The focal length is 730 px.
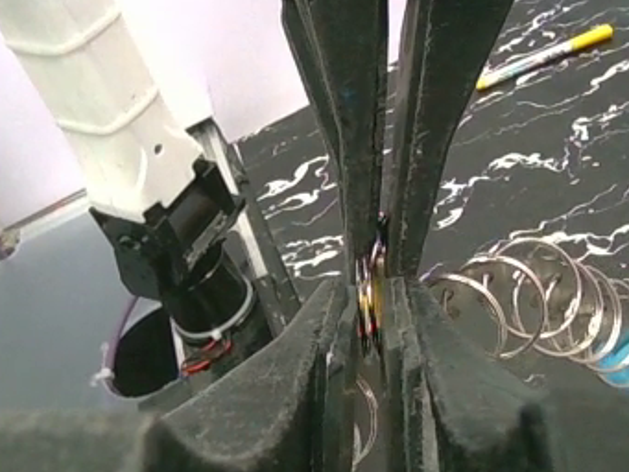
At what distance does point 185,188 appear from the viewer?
1.583ft

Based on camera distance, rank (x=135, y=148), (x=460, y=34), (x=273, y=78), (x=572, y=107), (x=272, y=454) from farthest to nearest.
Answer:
(x=273, y=78) > (x=572, y=107) > (x=135, y=148) > (x=460, y=34) > (x=272, y=454)

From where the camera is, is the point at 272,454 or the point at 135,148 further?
the point at 135,148

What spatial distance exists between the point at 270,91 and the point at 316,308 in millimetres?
742

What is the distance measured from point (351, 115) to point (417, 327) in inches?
1.89

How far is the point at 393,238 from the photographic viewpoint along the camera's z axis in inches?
6.19

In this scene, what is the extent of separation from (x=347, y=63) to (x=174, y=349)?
18.87 inches

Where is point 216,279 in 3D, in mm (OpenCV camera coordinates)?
(-69, 30, 533)

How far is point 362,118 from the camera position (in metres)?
0.142

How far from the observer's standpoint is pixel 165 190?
46.8 cm

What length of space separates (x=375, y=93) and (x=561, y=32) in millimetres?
645

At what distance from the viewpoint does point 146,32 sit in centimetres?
77.1

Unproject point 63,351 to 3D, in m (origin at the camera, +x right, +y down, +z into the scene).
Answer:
(-0.211, 0.097, 0.644)

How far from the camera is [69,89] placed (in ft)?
1.355

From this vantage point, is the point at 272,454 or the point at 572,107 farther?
the point at 572,107

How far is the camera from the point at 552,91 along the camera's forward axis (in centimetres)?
64.2

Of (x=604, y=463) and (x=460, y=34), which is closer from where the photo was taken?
(x=604, y=463)

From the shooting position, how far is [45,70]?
1.334ft

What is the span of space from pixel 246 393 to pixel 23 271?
0.735 m

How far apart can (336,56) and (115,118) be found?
1.041 ft

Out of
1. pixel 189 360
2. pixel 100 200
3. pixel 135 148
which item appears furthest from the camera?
pixel 189 360

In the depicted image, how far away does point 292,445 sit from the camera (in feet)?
0.242

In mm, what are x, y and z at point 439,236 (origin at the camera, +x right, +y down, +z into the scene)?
(98, 0, 561)
